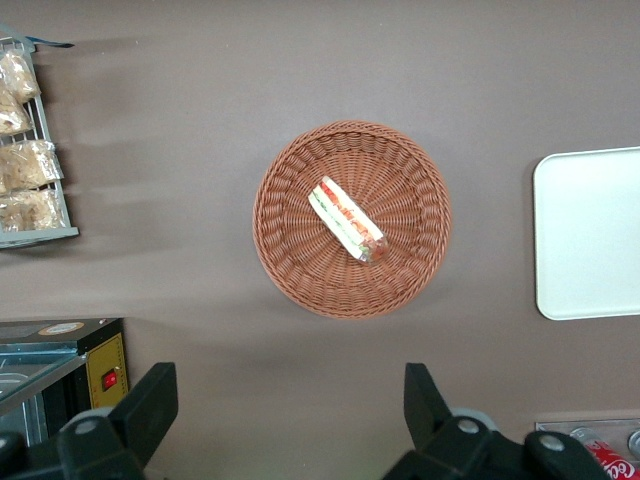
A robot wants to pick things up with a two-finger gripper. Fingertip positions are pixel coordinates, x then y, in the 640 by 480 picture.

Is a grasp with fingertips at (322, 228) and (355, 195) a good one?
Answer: Yes

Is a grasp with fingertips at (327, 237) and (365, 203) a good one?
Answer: Yes

